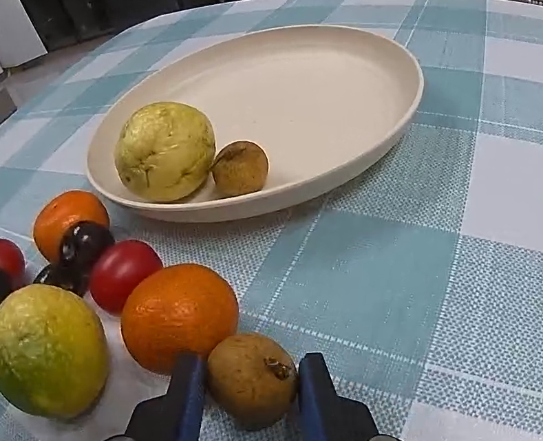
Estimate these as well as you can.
Find out if the surface at (x=465, y=256) is farther than 30 centimetres from the camera
(a) Yes
(b) No
(b)
Range to the surface at (x=74, y=420)?
(a) 26.1 centimetres
(b) 46.5 centimetres
(c) 8.2 centimetres
(d) 14.6 centimetres
(d)
Estimate the camera's range to the surface at (x=295, y=183).
(a) 27.4 centimetres
(b) 17.1 centimetres
(b)
is the camera less than 6 centimetres away from the surface at (x=34, y=287)
(a) Yes
(b) No
(b)
Depth estimate for the surface at (x=460, y=268), please.
(a) 44.6 centimetres
(b) 22.5 centimetres
(c) 15.9 centimetres
(d) 31.6 centimetres
(c)
